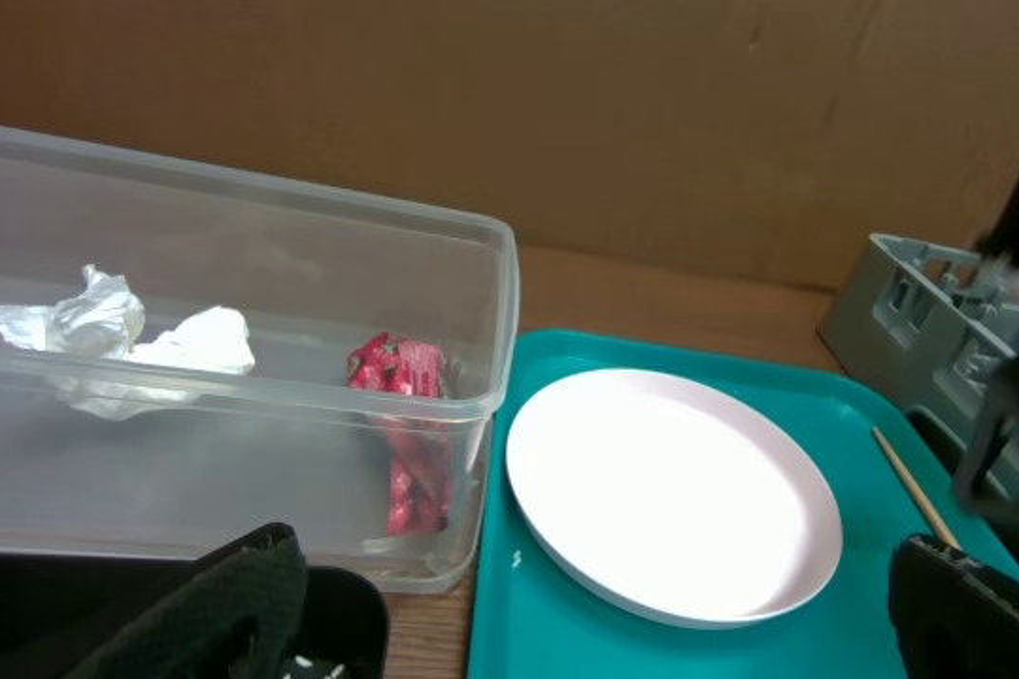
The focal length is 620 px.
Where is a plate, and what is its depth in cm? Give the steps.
Pixel: (676, 496)
Endpoints: (508, 439), (837, 562)
Size in the image = sqrt((837 - 508)**2 + (562 - 439)**2) = 351 px
Physical size ~ 18.1 cm
Depth = focal length * physical size / size in the image = 620 * 18.1 / 351 = 32.0 cm
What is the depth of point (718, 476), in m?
0.365
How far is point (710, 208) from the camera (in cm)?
61.6
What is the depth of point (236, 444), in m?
0.220
